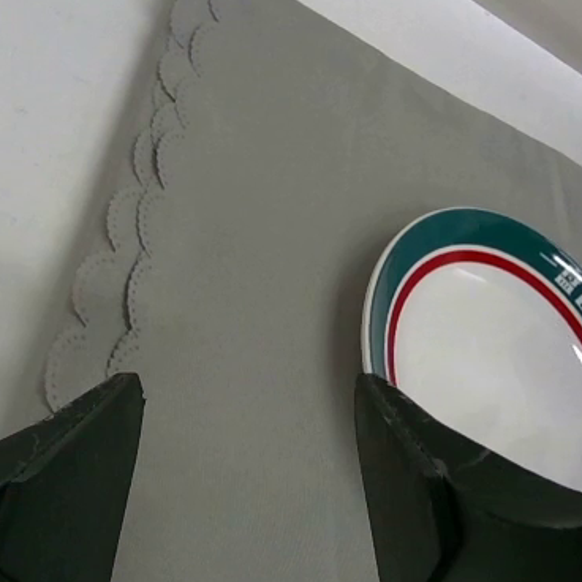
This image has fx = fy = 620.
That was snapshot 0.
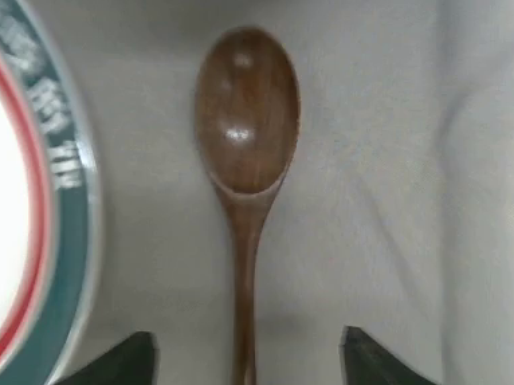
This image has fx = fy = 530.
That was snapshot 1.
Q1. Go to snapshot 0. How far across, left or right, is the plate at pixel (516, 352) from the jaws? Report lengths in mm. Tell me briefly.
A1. Taken left-right from the claw, the plate at pixel (516, 352) is located 135 mm right.

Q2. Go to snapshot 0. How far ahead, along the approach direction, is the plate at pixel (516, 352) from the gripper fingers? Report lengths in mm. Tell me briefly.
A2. The approach-axis offset between the TCP and the plate at pixel (516, 352) is 118 mm.

